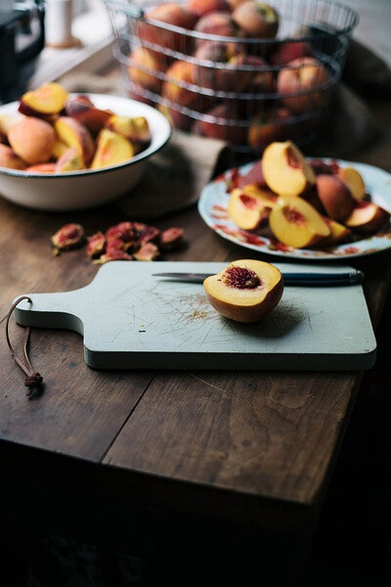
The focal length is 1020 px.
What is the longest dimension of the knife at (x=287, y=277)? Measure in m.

0.20 m.

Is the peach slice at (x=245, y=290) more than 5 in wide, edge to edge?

No.

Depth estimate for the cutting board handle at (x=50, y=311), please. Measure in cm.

92 cm.

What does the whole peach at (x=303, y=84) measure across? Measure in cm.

7 cm.

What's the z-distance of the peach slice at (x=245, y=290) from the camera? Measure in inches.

35 in.

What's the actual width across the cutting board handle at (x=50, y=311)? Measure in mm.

30 mm.

